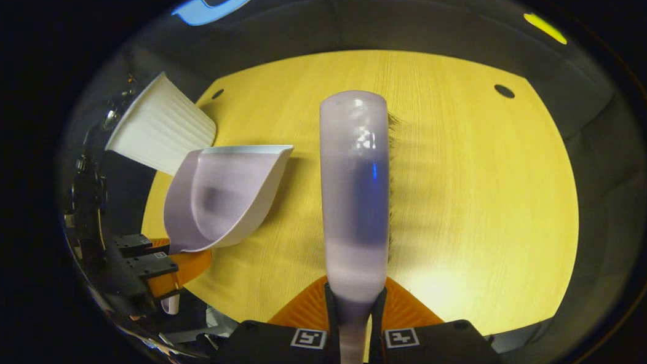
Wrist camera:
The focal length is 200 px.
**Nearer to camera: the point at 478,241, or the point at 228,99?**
point at 478,241

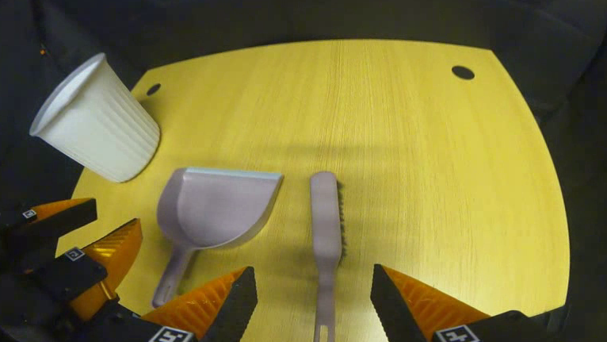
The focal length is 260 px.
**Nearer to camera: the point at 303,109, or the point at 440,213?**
point at 440,213

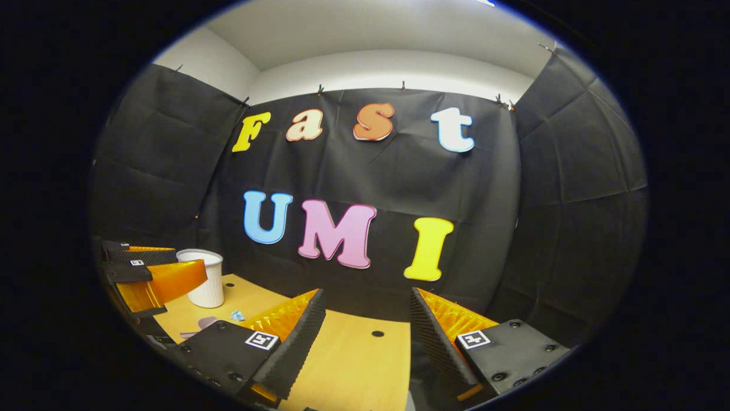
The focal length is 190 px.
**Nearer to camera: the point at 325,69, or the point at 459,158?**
point at 459,158

